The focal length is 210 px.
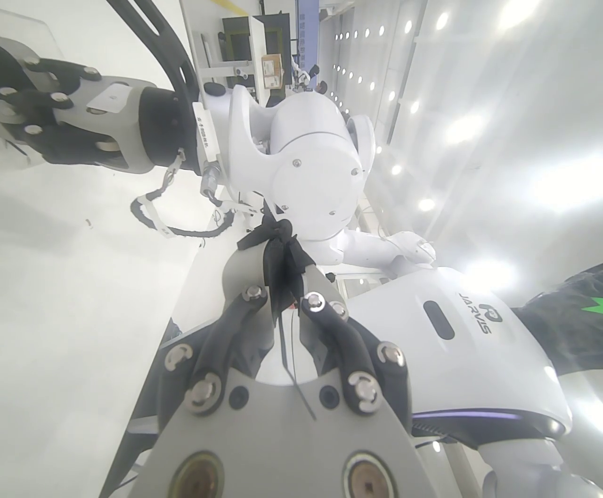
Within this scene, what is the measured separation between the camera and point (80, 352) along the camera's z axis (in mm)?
226

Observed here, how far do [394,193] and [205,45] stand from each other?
15.211 ft

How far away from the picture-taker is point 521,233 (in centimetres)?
294.3

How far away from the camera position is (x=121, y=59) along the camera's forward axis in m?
0.304

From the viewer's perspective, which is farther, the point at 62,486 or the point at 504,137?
the point at 504,137

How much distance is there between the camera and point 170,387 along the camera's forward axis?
64mm

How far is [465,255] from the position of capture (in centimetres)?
376.8

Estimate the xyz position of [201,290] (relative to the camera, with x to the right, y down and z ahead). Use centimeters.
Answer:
(-82.2, 40.5, 195.3)

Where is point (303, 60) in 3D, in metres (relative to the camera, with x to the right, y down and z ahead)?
(0.280, -3.856, 4.347)

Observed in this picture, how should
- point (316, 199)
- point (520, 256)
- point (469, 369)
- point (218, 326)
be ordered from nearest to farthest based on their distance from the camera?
point (218, 326) → point (316, 199) → point (469, 369) → point (520, 256)

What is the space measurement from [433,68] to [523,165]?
2547 mm

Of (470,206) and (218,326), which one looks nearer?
(218,326)

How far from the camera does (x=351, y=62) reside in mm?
5704

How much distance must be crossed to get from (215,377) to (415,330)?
406 mm

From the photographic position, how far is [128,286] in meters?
0.292

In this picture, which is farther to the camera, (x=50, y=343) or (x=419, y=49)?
(x=419, y=49)

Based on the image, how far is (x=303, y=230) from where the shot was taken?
0.645 feet

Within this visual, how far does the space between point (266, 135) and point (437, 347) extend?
399mm

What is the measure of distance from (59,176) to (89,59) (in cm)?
16.2

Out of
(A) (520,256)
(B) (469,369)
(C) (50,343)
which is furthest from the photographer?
(A) (520,256)

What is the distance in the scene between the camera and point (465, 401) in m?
0.304

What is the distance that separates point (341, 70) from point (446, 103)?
3339mm

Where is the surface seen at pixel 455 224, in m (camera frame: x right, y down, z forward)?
(3.054, -0.424, 3.882)
